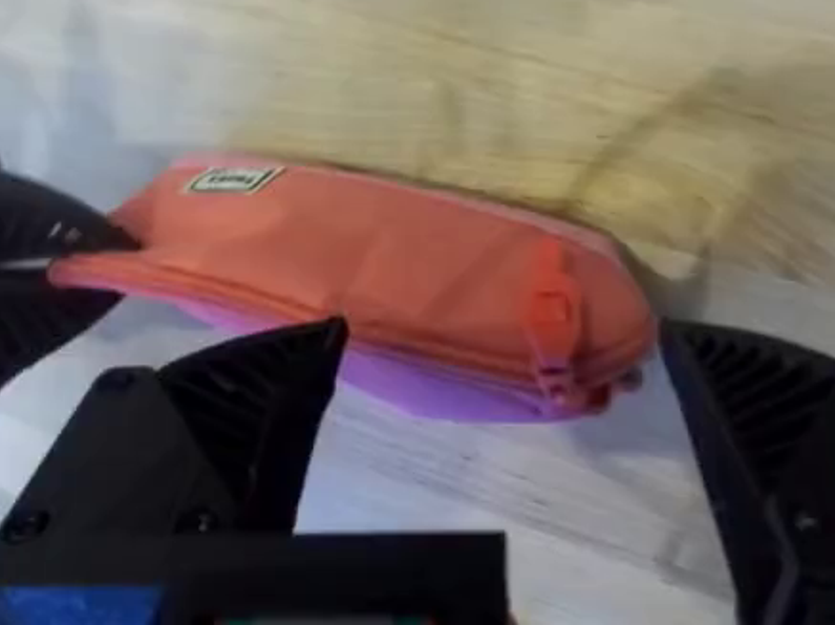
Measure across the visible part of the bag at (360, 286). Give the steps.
Physical size ≈ 19.7 cm
Endpoints: (133, 234), (646, 352)
Apparent size = √((646 − 133)² + (352 − 234)²) = 526 px
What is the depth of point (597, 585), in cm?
30.9
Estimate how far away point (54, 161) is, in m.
0.359
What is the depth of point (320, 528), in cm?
34.5
